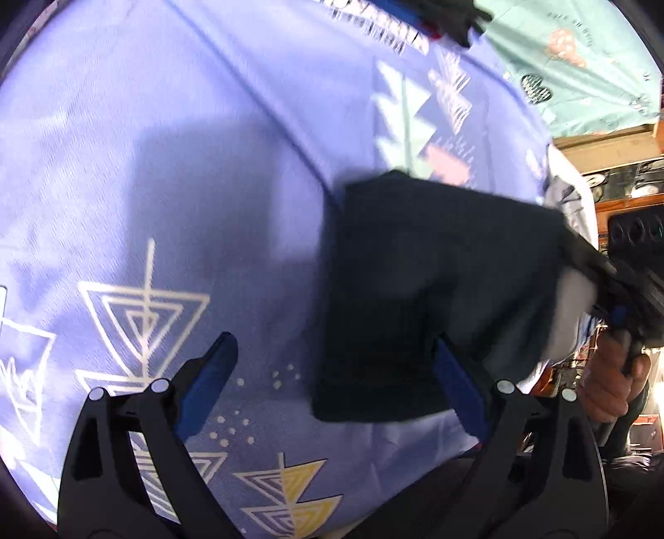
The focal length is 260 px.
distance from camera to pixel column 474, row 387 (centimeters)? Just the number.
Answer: 7.0
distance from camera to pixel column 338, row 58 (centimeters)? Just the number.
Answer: 17.0
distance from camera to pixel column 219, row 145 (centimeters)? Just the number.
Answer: 13.2
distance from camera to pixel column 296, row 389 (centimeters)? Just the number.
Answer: 15.9
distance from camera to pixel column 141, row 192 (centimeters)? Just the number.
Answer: 10.9
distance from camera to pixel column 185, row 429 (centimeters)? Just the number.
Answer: 5.7
